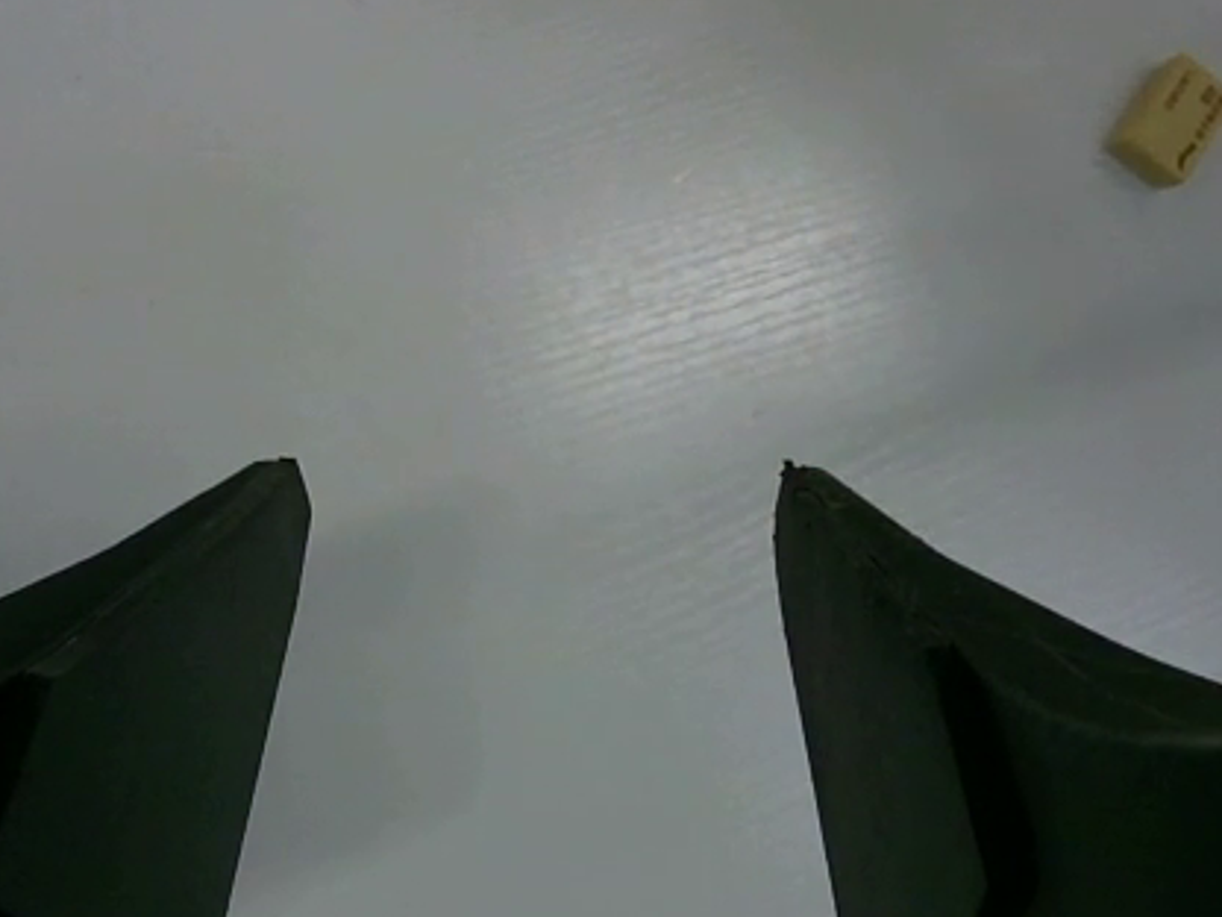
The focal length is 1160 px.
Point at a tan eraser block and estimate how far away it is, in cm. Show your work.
Location: (1167, 133)
Opposite edges: (1137, 174), (1208, 74)
Apparent size = sqrt((1208 - 1137)^2 + (174 - 74)^2) = 123 px
True size: about 3.6 cm
Distance = focal length * true size / apparent size = 1160 * 3.6 / 123 = 34.0 cm
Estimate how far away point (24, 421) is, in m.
0.29
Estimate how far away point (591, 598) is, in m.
0.31
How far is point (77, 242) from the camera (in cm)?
29.4
